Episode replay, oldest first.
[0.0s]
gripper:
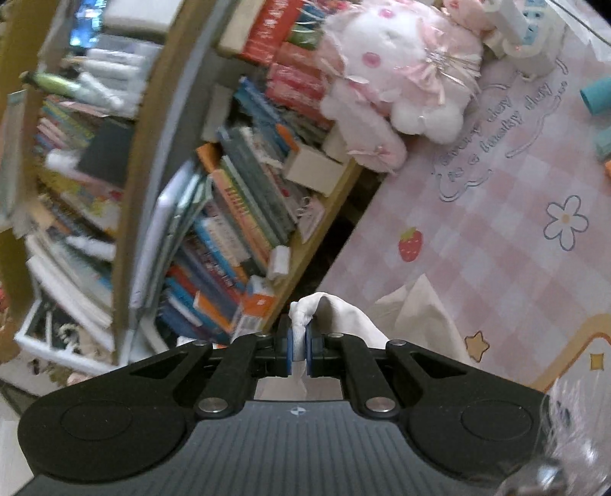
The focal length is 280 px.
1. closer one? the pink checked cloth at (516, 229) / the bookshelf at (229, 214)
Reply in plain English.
The pink checked cloth at (516, 229) and the bookshelf at (229, 214) differ in depth, and the closer of them is the pink checked cloth.
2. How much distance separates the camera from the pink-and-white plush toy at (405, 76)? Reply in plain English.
The z-distance from the camera to the pink-and-white plush toy at (405, 76) is 23.0cm.
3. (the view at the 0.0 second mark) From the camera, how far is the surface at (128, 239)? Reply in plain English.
In camera coordinates, the surface at (128, 239) has a depth of 38.5cm.
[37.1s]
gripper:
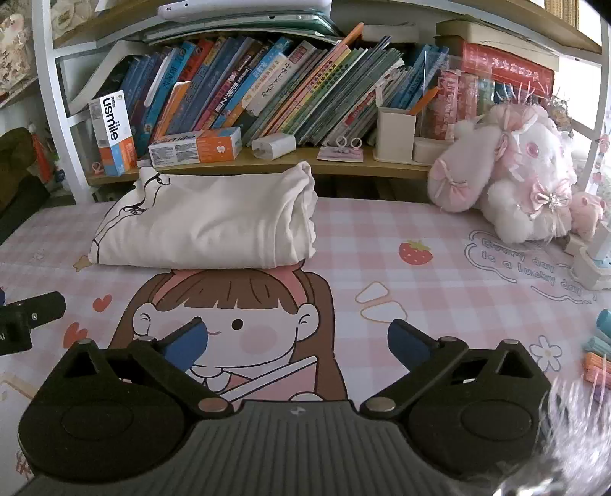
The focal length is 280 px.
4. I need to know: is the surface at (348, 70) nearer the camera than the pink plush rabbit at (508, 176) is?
no
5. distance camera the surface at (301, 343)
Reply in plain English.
Relative to the camera, the surface at (301, 343) sits at a depth of 21.3cm.
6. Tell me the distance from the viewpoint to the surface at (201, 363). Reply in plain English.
The range from the camera to the surface at (201, 363) is 19.8cm.
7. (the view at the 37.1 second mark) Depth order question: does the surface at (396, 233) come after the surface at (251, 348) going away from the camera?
yes
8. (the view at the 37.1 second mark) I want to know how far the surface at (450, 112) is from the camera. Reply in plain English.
Seen from the camera, the surface at (450, 112) lies at a depth of 33.7cm.
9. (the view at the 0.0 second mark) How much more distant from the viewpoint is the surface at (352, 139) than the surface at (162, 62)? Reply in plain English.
The additional distance from the camera to the surface at (352, 139), beyond the surface at (162, 62), is 8.1cm.
